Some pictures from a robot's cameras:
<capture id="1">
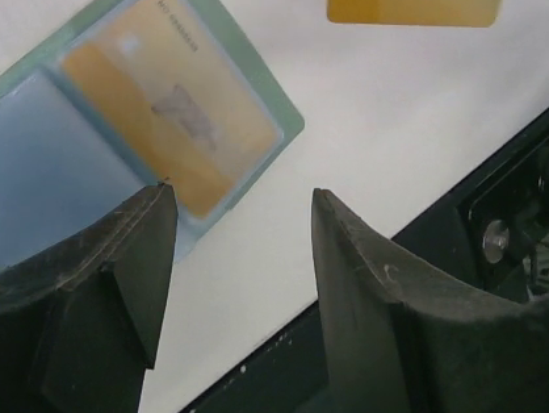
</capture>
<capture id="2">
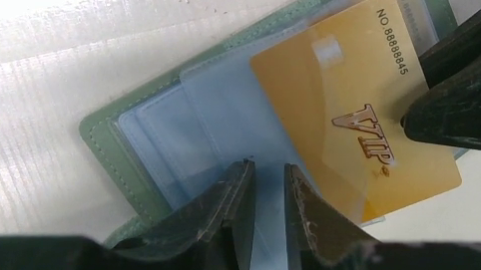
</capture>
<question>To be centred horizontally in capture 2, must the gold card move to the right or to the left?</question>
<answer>left</answer>
